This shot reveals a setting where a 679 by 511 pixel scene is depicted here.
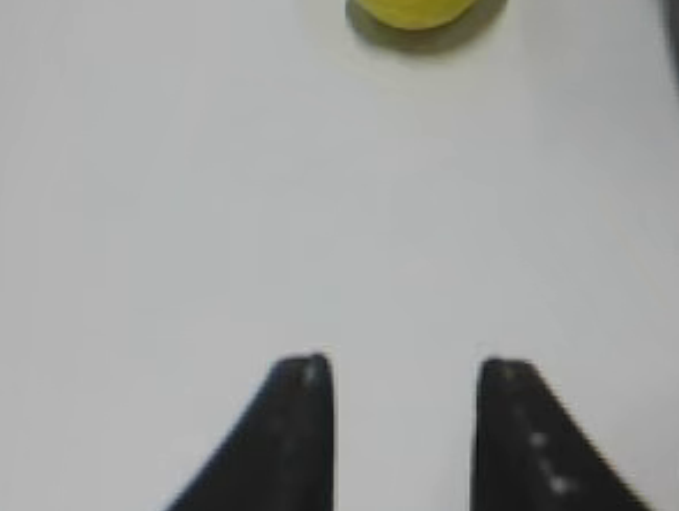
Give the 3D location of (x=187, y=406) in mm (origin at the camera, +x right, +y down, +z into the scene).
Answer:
(-47, 47, 364)

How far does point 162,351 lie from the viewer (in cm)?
37.4

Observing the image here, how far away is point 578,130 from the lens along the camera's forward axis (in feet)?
1.401

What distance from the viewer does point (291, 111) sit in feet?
1.418

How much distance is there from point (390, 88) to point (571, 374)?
13.4 centimetres

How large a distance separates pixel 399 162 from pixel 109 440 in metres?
0.143

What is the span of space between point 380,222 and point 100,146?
10.9cm

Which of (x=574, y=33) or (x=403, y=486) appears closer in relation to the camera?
(x=403, y=486)

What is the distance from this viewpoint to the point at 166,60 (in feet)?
1.466

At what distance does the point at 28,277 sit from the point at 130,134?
68 millimetres

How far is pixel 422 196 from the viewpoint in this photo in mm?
409

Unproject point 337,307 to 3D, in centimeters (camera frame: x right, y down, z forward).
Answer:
(-0.1, 1.7, 38.4)

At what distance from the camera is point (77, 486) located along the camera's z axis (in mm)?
351

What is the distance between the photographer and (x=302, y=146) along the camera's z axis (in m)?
0.423

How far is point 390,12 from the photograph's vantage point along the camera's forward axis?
0.435 metres

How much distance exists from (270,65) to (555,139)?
0.116m

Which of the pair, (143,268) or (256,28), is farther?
(256,28)

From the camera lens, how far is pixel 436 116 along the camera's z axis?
1.415 ft

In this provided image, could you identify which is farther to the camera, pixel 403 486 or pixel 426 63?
pixel 426 63

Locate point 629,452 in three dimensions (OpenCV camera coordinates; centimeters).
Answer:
(9.1, 6.1, 36.3)

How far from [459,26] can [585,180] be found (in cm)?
9.0
